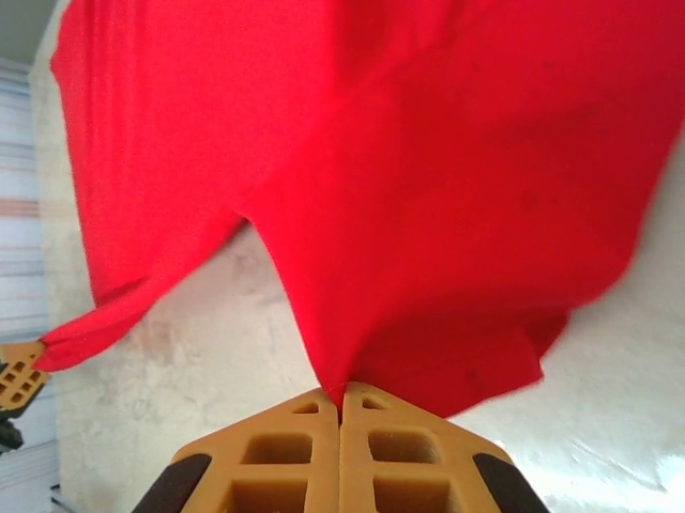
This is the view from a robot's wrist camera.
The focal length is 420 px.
(1) The surface at (318, 449) closer than the surface at (112, 372)? True or false?
Solution: True
(2) What's the distance to the surface at (487, 336) from the camera position (cm)?
Solution: 13.4 cm
(3) Ranking the surface at (70, 87) and the surface at (658, 288) by distance from the camera, which comes out farther?
Solution: The surface at (70, 87)
